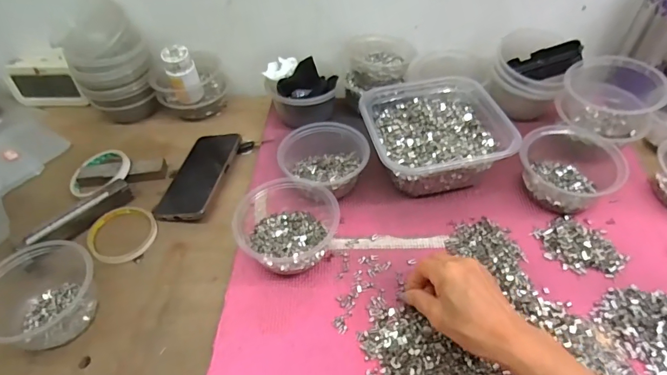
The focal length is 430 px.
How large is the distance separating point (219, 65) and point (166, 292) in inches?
15.19

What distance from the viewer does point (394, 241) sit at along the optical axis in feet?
1.670

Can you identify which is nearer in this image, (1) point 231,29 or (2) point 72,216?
(2) point 72,216

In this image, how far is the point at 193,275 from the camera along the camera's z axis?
0.498 metres

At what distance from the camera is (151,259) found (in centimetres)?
52.0

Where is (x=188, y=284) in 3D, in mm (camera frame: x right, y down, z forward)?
(-166, 111, 490)

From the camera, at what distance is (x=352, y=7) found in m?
0.653

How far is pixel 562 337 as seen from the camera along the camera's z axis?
416mm

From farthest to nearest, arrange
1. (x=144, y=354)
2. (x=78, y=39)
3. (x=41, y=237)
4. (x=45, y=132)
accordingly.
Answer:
(x=45, y=132) > (x=78, y=39) > (x=41, y=237) > (x=144, y=354)

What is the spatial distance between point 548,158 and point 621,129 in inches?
3.86

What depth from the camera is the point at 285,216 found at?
1.705 feet

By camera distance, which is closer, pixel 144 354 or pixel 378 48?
pixel 144 354

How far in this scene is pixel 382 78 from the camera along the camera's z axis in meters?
0.623

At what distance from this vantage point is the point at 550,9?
63.0cm

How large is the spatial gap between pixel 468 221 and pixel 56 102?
703mm

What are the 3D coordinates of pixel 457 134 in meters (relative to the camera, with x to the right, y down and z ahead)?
(0.165, -0.070, 0.569)

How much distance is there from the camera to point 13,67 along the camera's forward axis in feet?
2.276

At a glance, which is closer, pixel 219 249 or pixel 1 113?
pixel 219 249

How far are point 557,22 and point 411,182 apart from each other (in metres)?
0.357

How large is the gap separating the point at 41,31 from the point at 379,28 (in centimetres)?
55.8

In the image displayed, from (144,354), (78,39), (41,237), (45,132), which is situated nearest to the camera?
(144,354)

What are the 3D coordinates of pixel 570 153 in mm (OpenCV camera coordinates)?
(315, -46, 566)

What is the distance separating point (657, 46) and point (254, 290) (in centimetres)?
62.9
